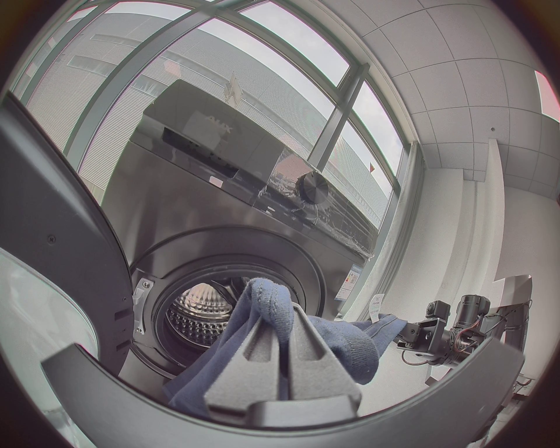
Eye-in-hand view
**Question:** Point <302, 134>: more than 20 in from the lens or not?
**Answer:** Yes

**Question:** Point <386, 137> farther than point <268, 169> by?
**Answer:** Around 53.5 in

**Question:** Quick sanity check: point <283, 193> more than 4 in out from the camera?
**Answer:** Yes

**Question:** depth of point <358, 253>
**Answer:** Around 14.5 in

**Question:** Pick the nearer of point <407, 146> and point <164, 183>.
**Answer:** Point <164, 183>

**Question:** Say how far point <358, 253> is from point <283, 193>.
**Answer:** Around 10.6 in

